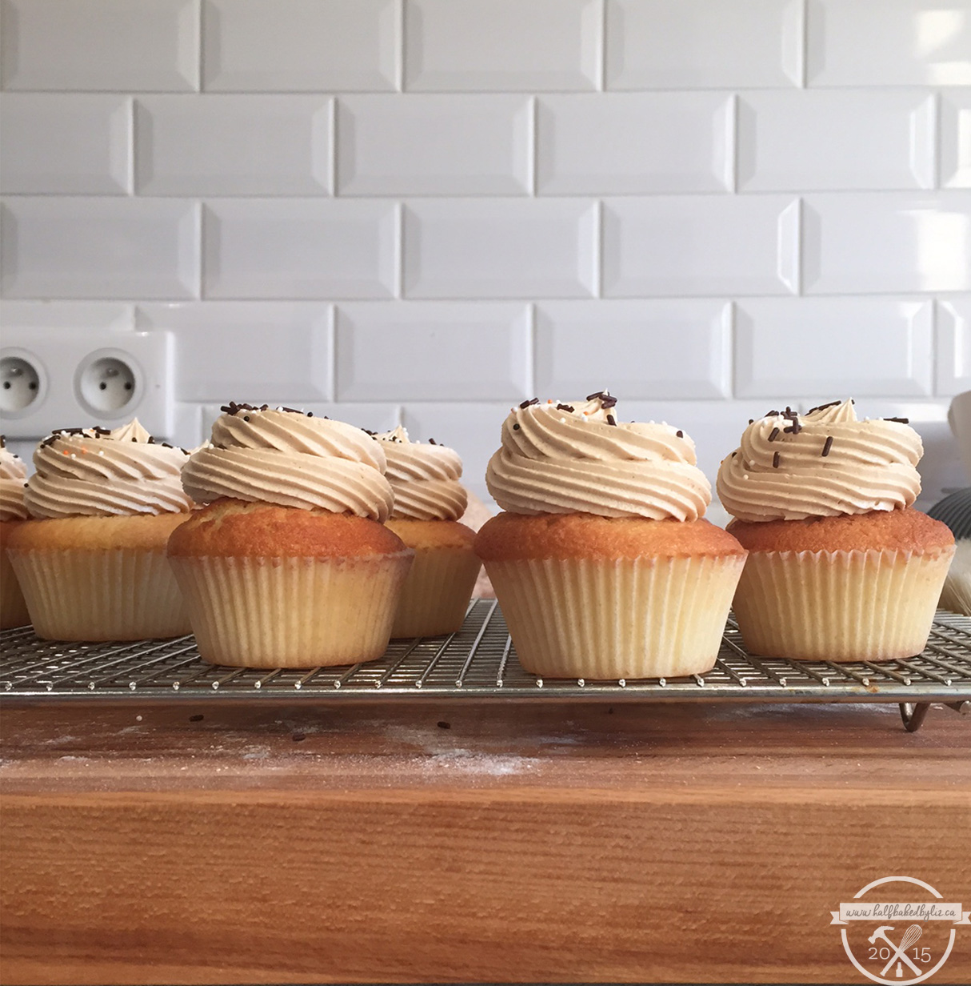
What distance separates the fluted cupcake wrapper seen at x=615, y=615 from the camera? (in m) 0.356 m
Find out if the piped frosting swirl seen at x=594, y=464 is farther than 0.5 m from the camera no
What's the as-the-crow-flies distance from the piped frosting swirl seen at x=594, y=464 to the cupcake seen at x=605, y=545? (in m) 0.022 m
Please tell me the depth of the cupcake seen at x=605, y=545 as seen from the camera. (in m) 0.351 m
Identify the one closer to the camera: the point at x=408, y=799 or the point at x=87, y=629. the point at x=408, y=799
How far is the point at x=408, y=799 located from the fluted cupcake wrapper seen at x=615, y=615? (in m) 0.096 m
